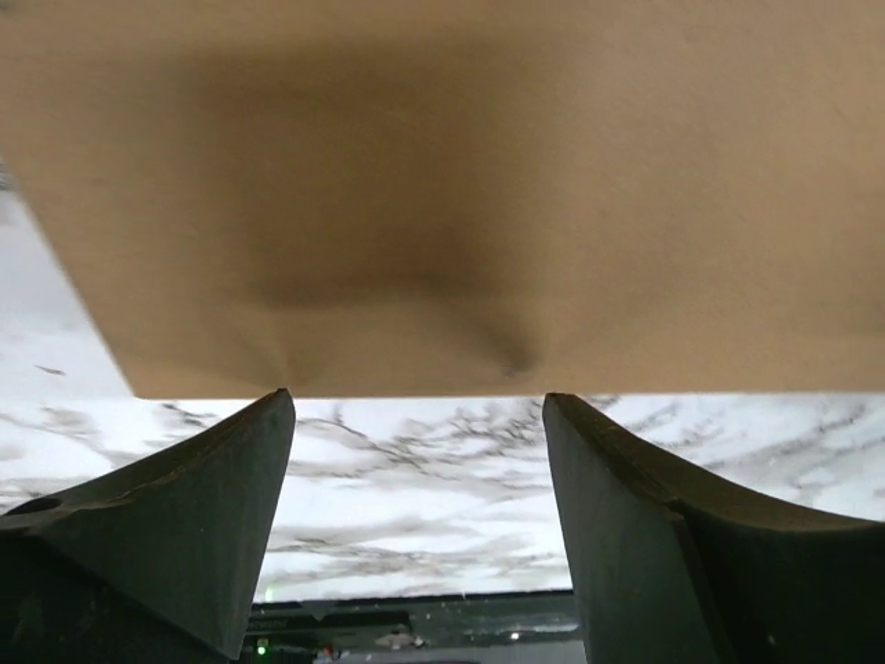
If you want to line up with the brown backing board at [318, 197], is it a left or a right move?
left

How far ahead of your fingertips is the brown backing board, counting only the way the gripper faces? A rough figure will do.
15 mm

